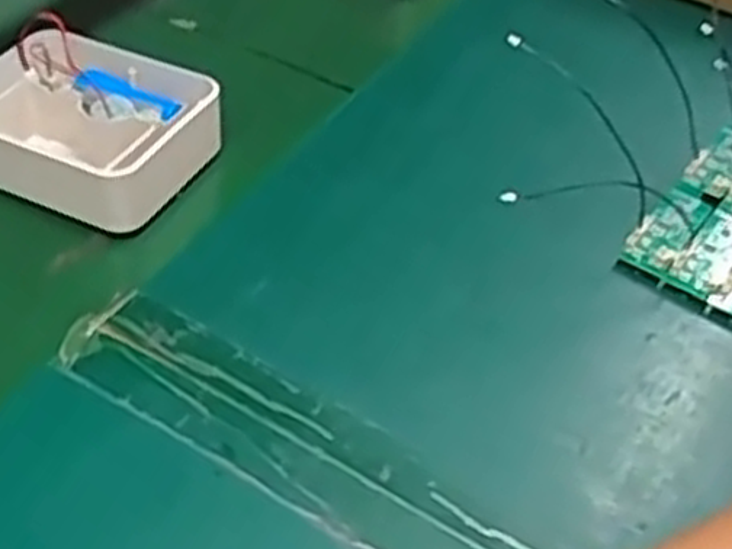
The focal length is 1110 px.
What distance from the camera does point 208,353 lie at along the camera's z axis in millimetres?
492

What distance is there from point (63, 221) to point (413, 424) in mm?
215

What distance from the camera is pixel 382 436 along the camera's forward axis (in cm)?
46.7

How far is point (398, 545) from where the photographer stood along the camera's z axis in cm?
43.6

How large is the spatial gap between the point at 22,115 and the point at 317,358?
0.231 m

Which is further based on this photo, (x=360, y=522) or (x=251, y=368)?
(x=251, y=368)

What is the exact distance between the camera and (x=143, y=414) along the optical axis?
0.464 m

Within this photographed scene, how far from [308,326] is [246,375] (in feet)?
0.126

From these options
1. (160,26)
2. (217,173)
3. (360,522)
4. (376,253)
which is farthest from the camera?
(160,26)

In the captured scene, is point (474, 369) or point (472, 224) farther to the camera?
point (472, 224)

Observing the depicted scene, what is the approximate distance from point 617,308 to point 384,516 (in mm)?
166

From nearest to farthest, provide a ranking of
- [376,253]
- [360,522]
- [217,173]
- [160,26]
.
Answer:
[360,522], [376,253], [217,173], [160,26]

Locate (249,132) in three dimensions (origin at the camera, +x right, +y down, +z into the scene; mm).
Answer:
(-68, -82, 637)

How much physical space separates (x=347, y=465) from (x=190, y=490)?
0.064 metres

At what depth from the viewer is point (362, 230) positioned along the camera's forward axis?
0.554m

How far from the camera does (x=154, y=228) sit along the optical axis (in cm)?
57.0

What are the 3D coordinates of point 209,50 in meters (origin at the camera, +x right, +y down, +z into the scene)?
(-0.098, -0.141, 0.682)

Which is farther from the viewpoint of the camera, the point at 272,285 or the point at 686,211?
the point at 686,211

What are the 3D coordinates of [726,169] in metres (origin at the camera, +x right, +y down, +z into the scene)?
(0.190, -0.057, 0.602)

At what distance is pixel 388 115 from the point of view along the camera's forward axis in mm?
611

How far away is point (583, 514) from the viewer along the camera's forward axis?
0.456 metres

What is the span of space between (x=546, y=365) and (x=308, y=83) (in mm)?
251

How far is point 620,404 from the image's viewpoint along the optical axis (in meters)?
0.497
